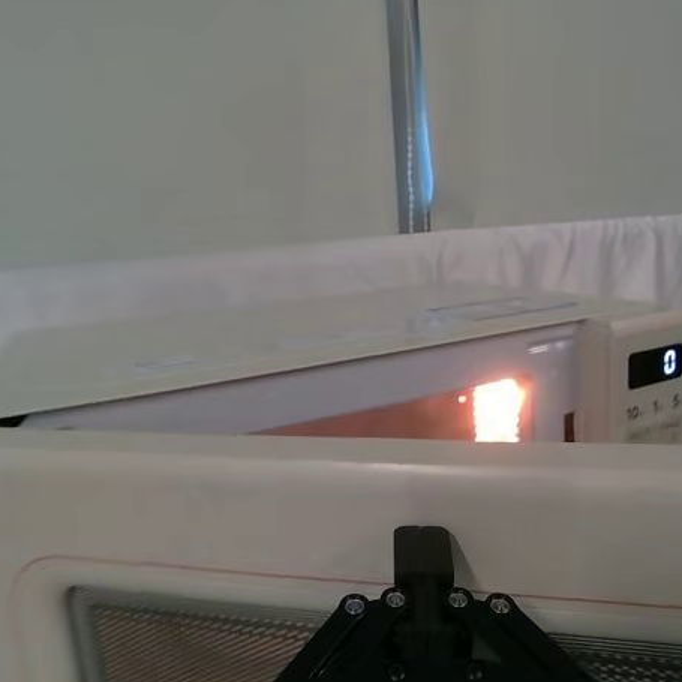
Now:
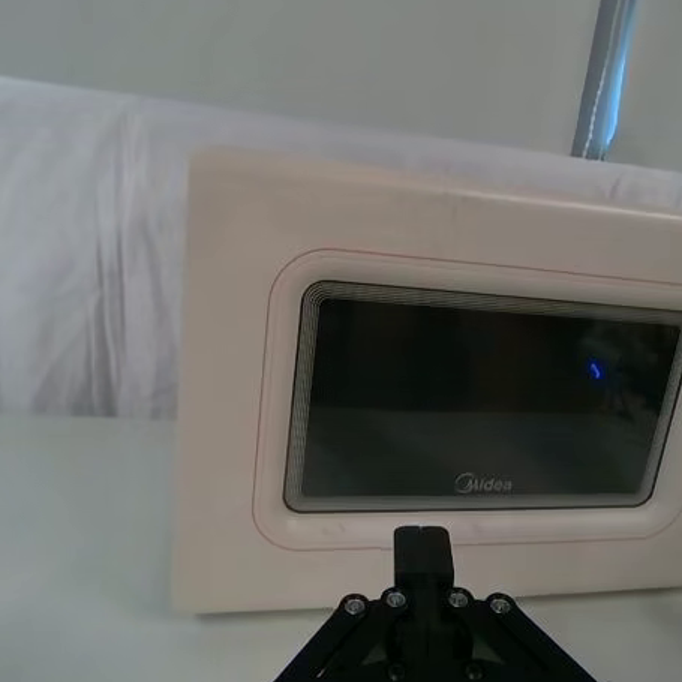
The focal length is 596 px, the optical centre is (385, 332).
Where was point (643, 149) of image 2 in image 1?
[464, 196]
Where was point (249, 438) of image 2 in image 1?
out of view
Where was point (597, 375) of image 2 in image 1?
hidden
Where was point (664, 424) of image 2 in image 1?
hidden
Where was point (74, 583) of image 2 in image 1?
out of view
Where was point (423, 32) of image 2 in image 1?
[225, 130]
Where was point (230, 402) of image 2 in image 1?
out of view
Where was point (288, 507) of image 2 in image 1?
out of view
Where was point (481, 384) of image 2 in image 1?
hidden
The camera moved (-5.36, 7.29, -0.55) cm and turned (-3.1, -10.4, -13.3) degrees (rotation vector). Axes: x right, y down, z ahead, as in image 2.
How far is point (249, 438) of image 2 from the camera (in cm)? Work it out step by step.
In image 1: out of view, so can't triangulate
Depth by eye ≈ 28.8 cm
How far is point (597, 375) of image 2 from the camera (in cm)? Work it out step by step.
In image 1: hidden, so can't triangulate
Depth by eye ≈ 33.5 cm
